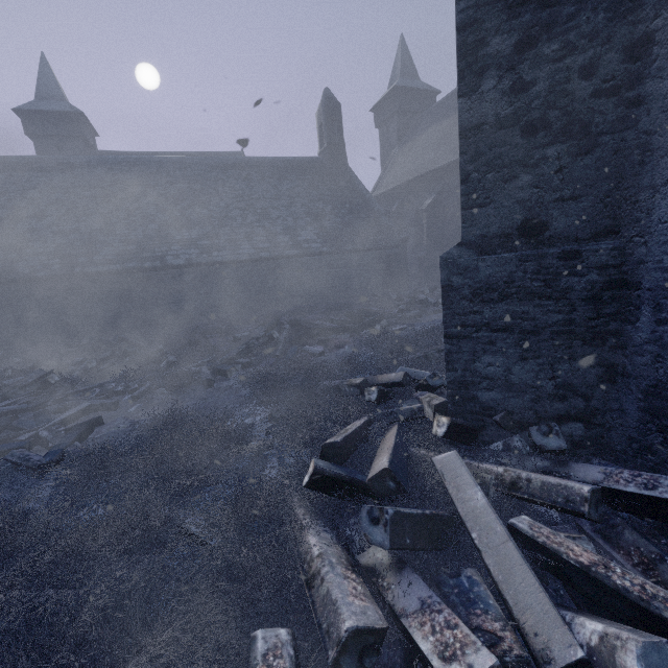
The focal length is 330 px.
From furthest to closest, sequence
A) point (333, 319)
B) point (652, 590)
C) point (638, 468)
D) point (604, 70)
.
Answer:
point (333, 319)
point (638, 468)
point (604, 70)
point (652, 590)

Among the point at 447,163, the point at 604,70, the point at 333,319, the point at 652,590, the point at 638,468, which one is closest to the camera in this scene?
the point at 652,590

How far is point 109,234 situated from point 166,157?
23.8 feet

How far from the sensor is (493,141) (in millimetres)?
2865

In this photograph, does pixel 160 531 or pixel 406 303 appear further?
pixel 406 303

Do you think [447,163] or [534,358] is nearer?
[534,358]

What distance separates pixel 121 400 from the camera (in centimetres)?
664

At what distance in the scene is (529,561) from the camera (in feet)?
7.41

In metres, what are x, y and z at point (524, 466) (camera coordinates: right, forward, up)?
(1.63, 2.85, -1.13)

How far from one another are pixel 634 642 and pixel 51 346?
16374mm

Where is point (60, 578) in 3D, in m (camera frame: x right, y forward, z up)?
(-1.98, 2.42, -1.77)

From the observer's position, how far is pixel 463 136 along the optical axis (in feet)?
9.76

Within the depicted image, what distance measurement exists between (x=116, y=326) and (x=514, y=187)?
50.5 feet

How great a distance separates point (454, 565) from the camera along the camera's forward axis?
2182 mm

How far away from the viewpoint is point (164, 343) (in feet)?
34.4

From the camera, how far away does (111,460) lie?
12.2 feet

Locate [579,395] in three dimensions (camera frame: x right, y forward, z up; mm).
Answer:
(2175, 2955, -540)

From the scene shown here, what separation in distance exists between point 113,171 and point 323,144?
41.3 feet

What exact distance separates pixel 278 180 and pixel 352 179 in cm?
468

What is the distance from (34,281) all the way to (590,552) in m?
17.0

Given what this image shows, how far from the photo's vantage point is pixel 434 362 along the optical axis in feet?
21.4

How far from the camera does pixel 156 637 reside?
1.92 metres

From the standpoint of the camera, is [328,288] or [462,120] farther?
[328,288]
